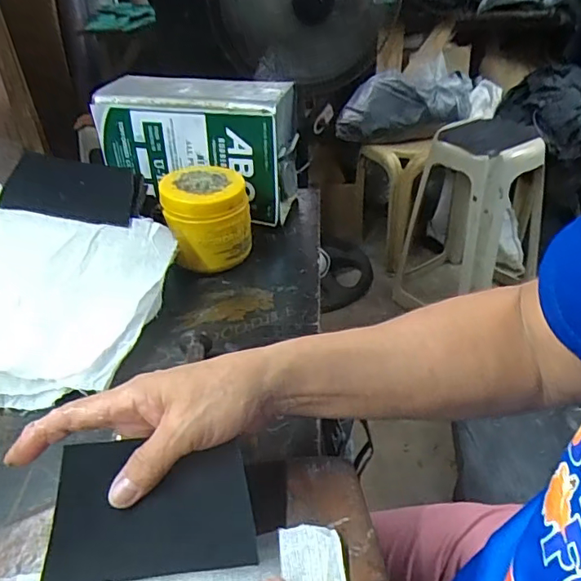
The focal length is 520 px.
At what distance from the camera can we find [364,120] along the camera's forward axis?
5.270ft

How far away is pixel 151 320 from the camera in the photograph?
1.686 ft

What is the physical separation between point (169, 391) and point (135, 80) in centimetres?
50.8

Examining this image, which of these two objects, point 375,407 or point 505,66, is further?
point 505,66

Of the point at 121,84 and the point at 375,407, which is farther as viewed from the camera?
the point at 121,84

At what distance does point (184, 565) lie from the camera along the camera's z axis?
291mm

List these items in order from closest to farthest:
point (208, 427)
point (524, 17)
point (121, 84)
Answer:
point (208, 427)
point (121, 84)
point (524, 17)

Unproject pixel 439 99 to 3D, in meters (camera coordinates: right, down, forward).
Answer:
(0.435, -0.556, 1.516)

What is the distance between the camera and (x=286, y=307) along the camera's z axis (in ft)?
1.737

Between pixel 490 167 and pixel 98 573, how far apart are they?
48.59 inches

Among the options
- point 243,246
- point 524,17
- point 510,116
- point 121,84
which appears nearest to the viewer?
point 243,246

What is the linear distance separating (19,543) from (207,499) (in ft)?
0.400

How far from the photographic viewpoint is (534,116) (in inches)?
57.52

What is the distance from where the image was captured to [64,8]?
2.112 m

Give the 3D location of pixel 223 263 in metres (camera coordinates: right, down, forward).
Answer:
(-0.075, -0.030, 0.576)

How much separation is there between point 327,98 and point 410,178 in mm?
356

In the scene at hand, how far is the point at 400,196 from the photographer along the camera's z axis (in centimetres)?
160.6

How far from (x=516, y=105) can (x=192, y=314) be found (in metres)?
1.348

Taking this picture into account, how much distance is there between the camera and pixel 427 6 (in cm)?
161.1

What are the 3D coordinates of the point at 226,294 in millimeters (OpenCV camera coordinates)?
(-68, 4, 553)

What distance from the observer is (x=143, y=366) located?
468 millimetres

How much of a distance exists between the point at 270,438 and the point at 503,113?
1.407 m

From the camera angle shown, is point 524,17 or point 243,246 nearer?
point 243,246
